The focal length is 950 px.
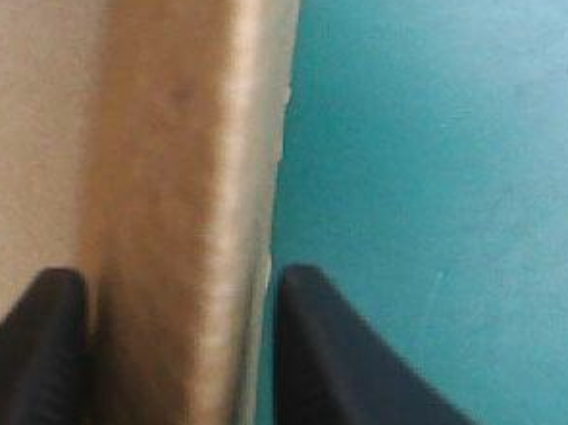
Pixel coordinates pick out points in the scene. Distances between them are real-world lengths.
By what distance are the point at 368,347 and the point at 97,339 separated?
3.8 centimetres

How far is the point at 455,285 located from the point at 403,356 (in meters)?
0.017

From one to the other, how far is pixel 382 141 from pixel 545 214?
32 mm

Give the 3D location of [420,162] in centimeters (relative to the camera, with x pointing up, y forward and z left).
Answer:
(1.0, 18.3, -2.5)

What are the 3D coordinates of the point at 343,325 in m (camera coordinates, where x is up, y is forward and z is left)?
(-0.012, 0.105, -0.006)

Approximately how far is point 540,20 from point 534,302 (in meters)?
0.053

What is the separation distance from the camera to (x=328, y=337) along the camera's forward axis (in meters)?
0.102

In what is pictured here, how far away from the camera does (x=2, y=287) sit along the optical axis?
192mm

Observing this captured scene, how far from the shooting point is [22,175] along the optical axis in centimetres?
18.5

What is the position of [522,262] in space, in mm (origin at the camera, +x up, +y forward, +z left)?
(-9, 187, -44)

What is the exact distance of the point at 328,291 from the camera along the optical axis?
114 mm

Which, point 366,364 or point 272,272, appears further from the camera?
point 272,272

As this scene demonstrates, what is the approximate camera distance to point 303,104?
7.12 inches

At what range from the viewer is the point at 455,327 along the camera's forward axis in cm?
19.2

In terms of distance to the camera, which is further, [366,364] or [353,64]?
[353,64]

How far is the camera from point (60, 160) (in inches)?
7.25

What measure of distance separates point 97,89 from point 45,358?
0.307 feet

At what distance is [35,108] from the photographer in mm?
181

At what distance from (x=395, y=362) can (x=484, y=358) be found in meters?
0.099

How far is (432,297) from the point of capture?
0.190 metres
